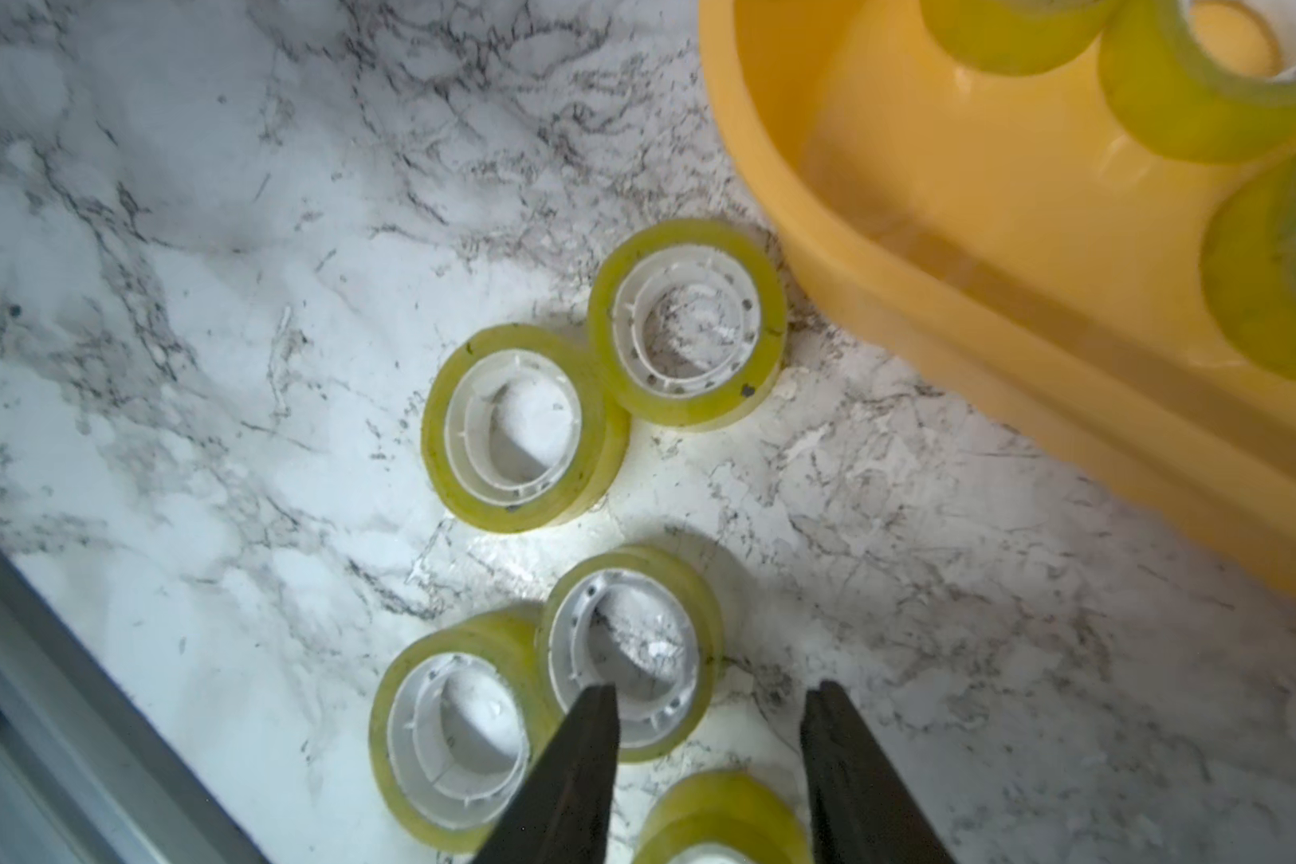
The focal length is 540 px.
to get centred horizontally in the frame, the shallow yellow-orange plastic storage tub seen at 987,232 needs to go left.
The side of the image the tape roll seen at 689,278 must move toward to reach the shallow yellow-orange plastic storage tub seen at 987,232 is the right.
